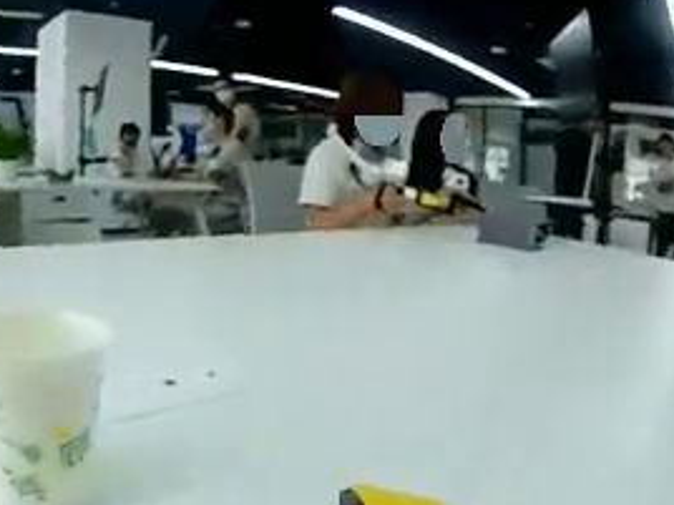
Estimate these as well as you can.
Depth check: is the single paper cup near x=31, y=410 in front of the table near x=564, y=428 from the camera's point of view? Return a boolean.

True

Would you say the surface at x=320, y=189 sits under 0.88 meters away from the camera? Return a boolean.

False

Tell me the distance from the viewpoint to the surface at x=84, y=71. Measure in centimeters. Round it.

479 centimeters.

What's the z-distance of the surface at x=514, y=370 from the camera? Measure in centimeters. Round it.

46 centimeters.

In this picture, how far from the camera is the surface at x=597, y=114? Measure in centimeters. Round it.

169 centimeters.

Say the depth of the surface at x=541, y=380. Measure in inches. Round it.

17 inches.

